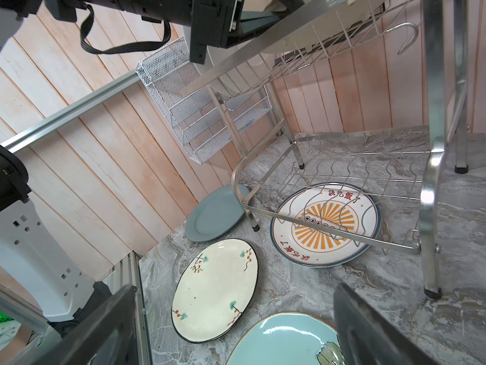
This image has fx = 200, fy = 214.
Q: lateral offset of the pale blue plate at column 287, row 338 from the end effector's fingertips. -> 0.072m right.
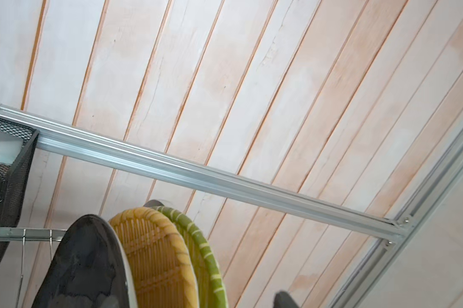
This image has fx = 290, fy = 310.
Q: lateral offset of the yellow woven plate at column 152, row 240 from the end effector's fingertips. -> 0.033m left.
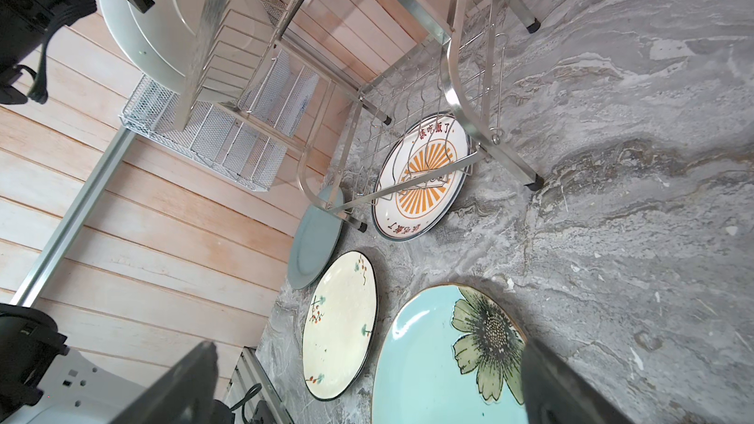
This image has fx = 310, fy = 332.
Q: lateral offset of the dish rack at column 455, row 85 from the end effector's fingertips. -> 0.073m right.
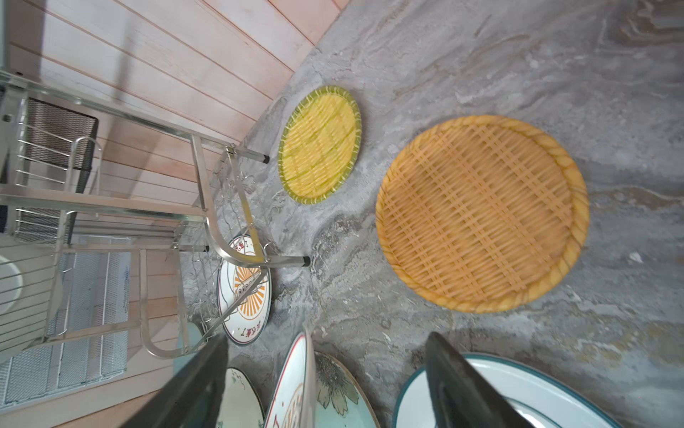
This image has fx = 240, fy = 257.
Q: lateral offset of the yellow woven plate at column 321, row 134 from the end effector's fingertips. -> 0.014m left.
